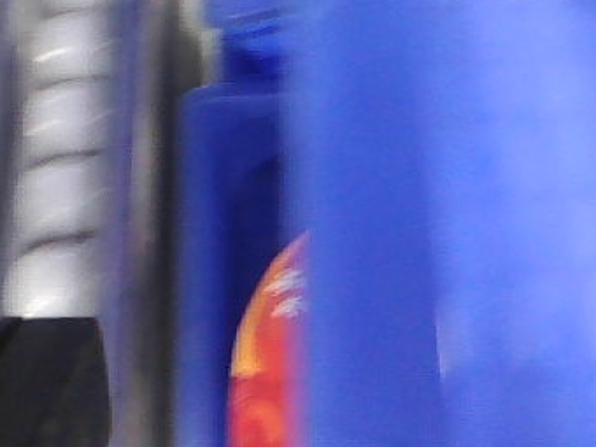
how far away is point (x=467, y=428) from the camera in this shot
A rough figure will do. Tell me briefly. About 28 cm.
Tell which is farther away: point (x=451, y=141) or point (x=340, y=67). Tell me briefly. Point (x=451, y=141).
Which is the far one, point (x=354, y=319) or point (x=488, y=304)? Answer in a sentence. It's point (x=488, y=304).
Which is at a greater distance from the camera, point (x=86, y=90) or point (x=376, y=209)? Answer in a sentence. Point (x=86, y=90) sits farther back.
